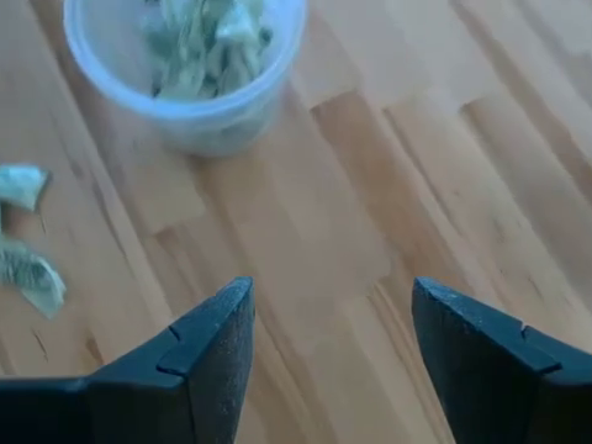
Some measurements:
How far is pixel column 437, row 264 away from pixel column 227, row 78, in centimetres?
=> Measured point to point, pixel column 437, row 264 and pixel column 227, row 78 are 16.2 centimetres apart.
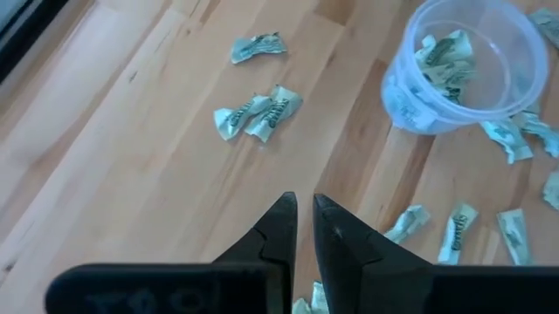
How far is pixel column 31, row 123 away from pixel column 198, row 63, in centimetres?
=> Measured point to point, pixel column 31, row 123 and pixel column 198, row 63 are 16.9 centimetres apart.
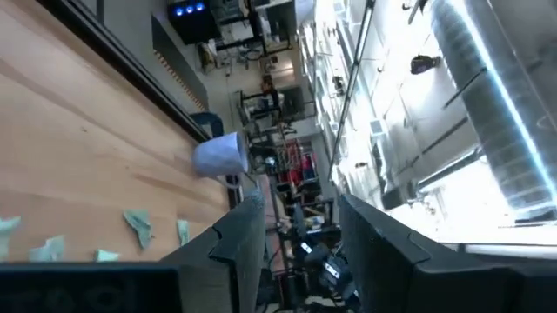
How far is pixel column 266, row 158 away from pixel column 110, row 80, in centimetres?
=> Measured point to point, pixel column 266, row 158 and pixel column 110, row 80 are 419.4 centimetres apart.
